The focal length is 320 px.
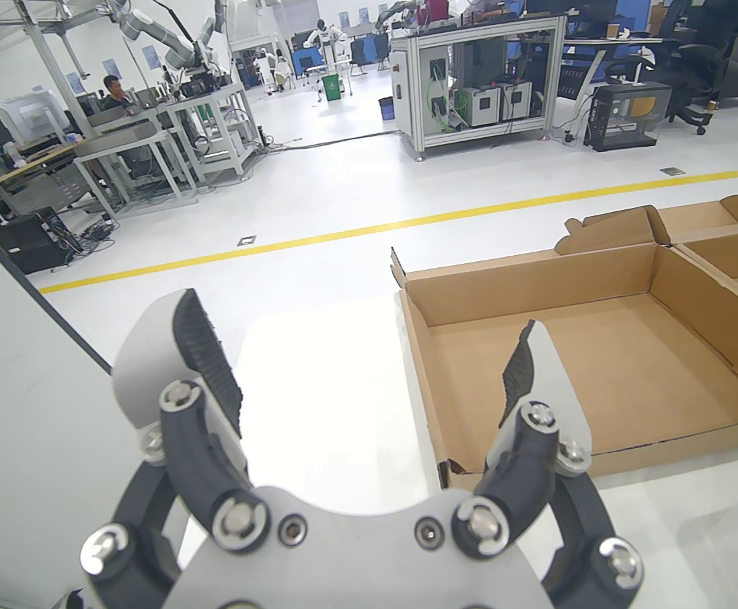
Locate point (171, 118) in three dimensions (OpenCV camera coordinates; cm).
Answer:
(-195.1, -184.0, 301.7)

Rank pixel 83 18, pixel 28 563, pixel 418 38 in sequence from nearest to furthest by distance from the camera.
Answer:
pixel 28 563 → pixel 418 38 → pixel 83 18

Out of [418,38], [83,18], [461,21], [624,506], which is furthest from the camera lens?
[83,18]

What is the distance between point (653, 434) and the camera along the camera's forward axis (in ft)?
0.90

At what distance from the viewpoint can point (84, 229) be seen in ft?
9.65

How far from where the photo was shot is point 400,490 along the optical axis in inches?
11.16

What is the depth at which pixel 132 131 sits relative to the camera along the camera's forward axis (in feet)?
9.18

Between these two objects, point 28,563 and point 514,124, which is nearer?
point 28,563

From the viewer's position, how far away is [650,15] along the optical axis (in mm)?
3151

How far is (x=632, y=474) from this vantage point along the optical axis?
0.26 m

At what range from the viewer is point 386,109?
4.30 m

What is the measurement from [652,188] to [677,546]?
252.9 cm

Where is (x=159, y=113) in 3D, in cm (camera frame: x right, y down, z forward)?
(-217.4, -198.8, 316.2)

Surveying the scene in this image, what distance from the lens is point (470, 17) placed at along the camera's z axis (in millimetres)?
2629

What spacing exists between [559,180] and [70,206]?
520.7 cm

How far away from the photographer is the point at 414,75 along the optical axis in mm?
2529

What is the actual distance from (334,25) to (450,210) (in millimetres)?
5765

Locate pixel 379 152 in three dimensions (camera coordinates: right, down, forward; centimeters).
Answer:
(10.3, -154.1, 325.1)

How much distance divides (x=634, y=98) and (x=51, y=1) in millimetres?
5384

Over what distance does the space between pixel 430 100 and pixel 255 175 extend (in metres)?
1.87

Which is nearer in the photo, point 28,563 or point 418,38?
point 28,563

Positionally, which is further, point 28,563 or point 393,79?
point 393,79

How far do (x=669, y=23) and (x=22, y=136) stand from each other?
582.7cm
